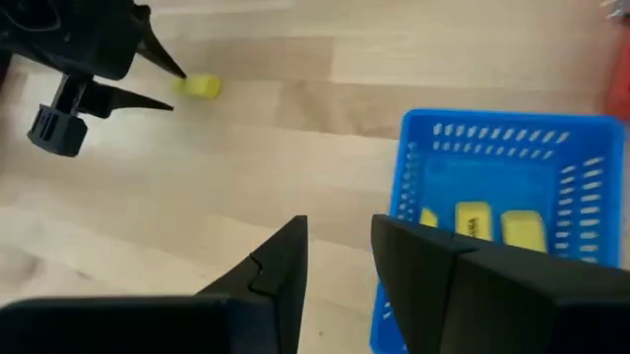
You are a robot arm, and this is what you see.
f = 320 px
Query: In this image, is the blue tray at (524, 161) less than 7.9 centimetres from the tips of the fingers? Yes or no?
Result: No.
